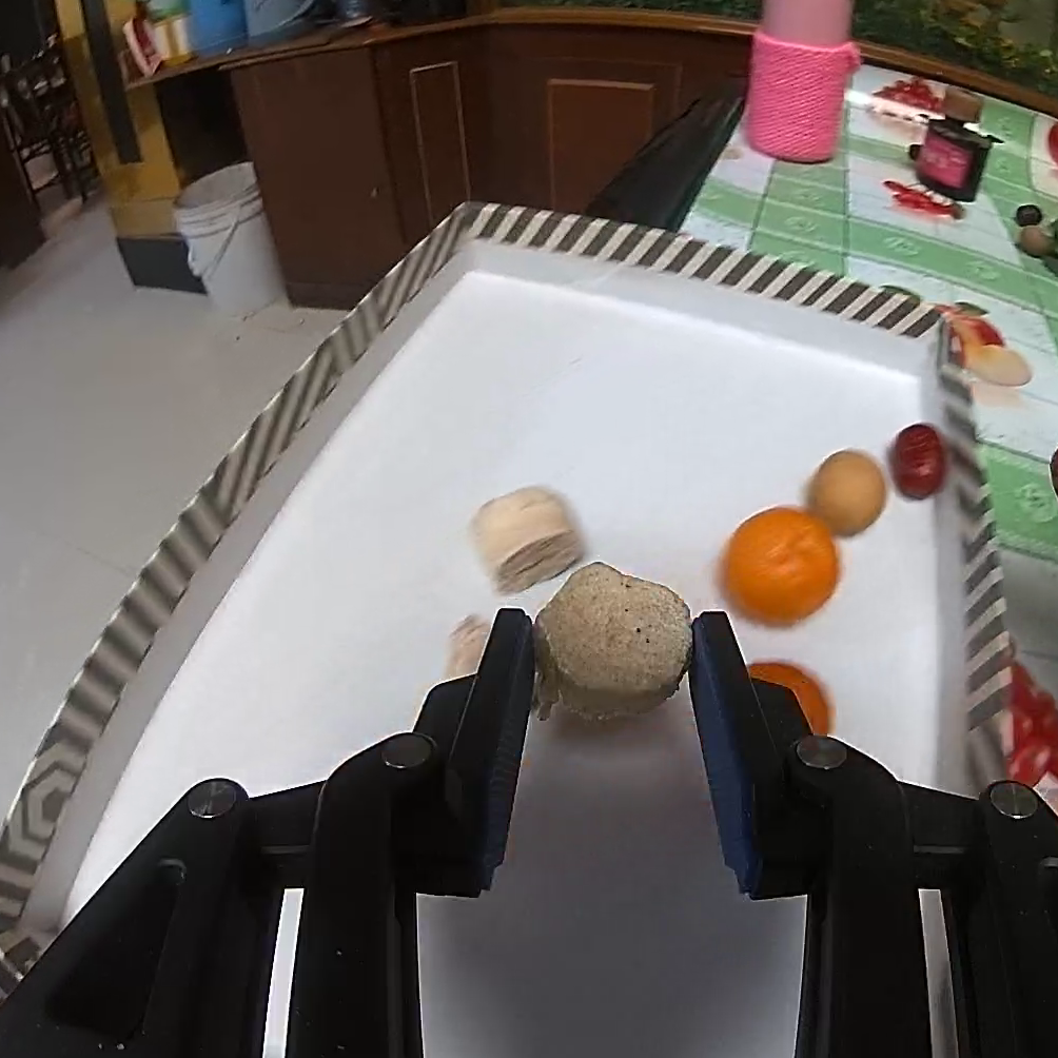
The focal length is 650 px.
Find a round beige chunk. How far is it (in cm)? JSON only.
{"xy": [613, 638], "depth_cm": 11.1}
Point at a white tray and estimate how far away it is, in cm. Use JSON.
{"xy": [607, 1004], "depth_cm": 11.6}
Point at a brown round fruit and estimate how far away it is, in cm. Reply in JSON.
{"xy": [847, 490], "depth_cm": 19.7}
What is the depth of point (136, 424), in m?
1.320
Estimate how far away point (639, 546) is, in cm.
20.4
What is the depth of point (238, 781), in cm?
14.1
